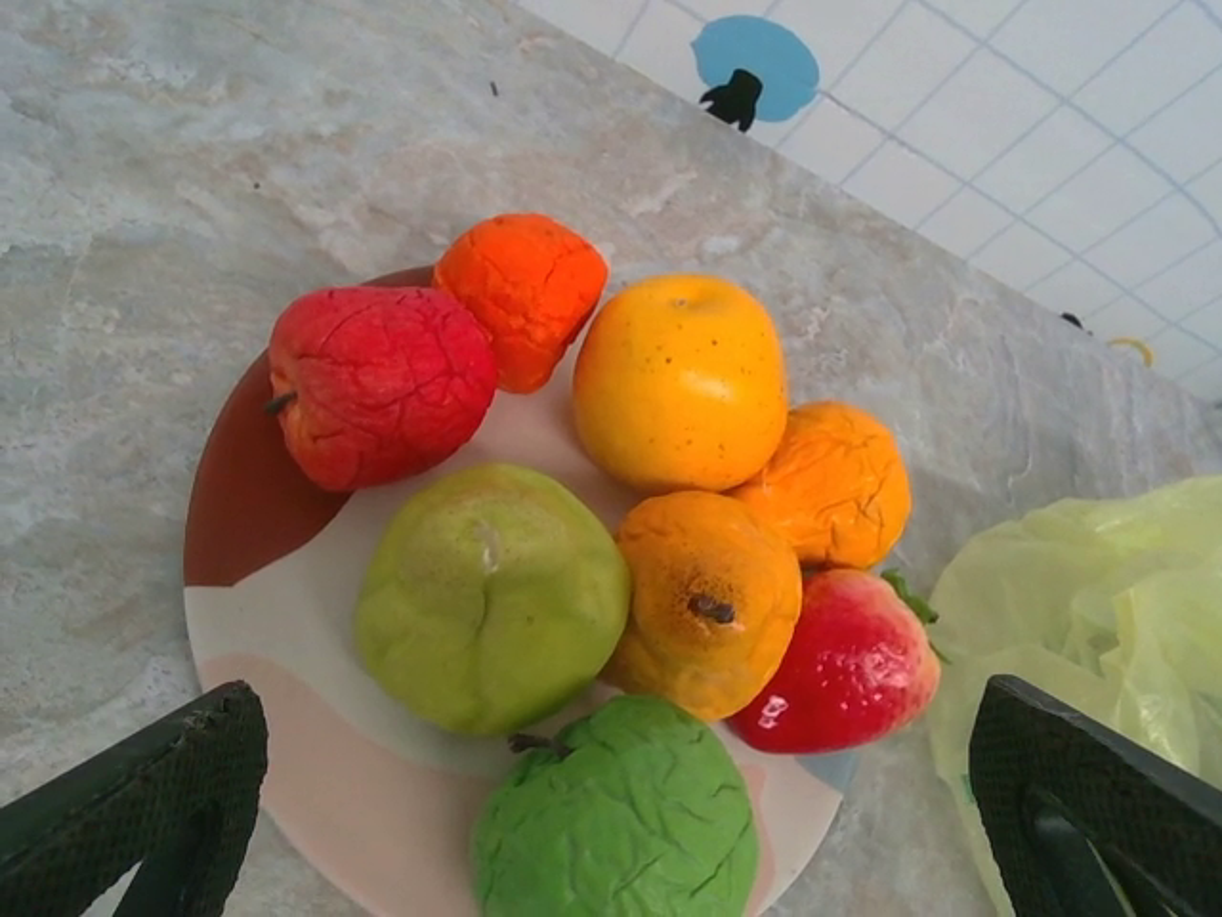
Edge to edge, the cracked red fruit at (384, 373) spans 2.5in.
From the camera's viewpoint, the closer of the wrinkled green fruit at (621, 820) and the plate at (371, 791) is the wrinkled green fruit.
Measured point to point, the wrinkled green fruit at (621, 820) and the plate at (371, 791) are 2.9in apart.
